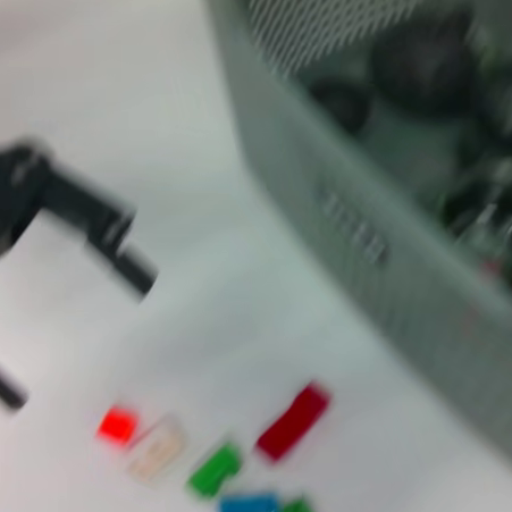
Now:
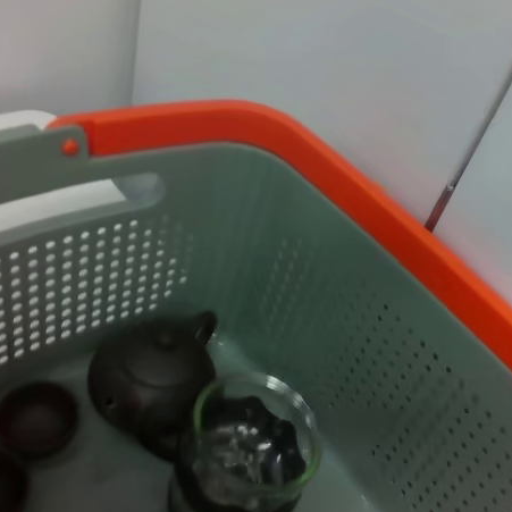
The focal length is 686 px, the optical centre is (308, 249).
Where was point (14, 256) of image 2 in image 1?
out of view
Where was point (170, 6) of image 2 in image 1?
out of view
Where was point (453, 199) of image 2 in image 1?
out of view
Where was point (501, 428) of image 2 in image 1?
out of view
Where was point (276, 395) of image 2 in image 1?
out of view
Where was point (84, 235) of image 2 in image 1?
out of view
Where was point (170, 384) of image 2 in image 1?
[446, 58]
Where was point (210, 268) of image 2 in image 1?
out of view
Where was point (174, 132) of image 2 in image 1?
out of view
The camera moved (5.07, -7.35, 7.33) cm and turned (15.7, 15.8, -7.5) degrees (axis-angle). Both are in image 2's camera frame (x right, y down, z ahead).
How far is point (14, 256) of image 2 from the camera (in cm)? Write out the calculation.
Match in image 1: out of view, so can't triangulate
Estimated depth ≈ 36.8 cm
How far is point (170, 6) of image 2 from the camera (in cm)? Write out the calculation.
Match in image 1: out of view, so can't triangulate
Estimated depth ≈ 57.0 cm
